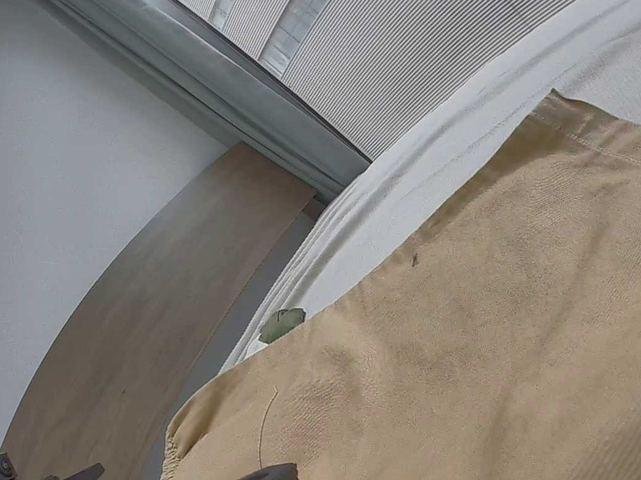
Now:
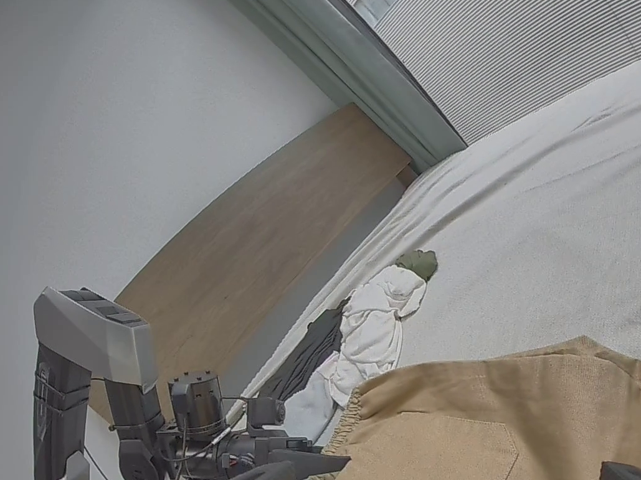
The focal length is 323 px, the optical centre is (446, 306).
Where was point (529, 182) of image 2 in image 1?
[408, 186]
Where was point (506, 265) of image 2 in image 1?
hidden
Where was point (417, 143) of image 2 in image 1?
[318, 173]
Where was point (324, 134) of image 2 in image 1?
[212, 182]
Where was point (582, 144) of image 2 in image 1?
[472, 118]
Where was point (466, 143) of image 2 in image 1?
[370, 162]
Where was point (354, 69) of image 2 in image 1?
[235, 104]
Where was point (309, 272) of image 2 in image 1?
[214, 344]
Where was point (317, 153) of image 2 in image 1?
[205, 205]
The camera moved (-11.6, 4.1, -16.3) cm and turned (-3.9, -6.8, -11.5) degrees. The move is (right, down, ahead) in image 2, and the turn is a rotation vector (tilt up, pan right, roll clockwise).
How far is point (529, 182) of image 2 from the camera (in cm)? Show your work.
In image 1: (408, 186)
Lens distortion: too large to triangulate
Depth by eye ~ 54.2 cm
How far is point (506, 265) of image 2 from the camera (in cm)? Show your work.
In image 1: hidden, so can't triangulate
Depth by eye ~ 41.4 cm
